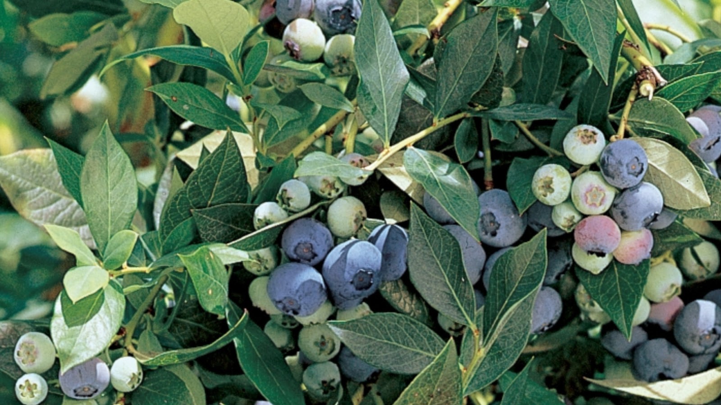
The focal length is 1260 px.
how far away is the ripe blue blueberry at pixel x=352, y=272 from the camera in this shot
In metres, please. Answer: 0.353 m.
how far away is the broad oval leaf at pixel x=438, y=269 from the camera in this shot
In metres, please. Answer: 0.354 m.
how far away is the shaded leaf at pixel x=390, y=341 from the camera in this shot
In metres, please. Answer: 0.352 m.
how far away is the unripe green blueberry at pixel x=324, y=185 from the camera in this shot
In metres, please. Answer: 0.360 m.
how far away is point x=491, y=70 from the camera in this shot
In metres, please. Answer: 0.369 m.
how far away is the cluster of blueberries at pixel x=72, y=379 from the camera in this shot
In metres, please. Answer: 0.348 m.
